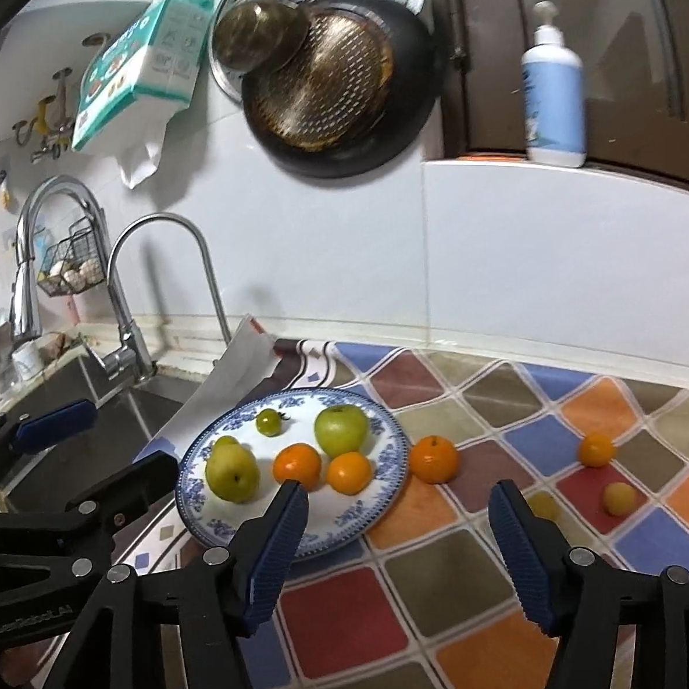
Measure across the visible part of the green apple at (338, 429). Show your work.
Real size ≈ 4.7 cm
Endpoints: (316, 437), (368, 420)
Apparent size = √((368 - 316)² + (437 - 420)²) = 55 px
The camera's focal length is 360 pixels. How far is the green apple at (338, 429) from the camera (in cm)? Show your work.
Distance = focal length × real size / apparent size = 360 × 4.7 / 55 = 30.8 cm
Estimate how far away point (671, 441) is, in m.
0.299
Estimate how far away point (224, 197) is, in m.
0.395
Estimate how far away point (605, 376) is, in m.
0.329
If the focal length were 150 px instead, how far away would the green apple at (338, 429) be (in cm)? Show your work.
Distance = focal length × real size / apparent size = 150 × 4.7 / 55 = 12.8 cm
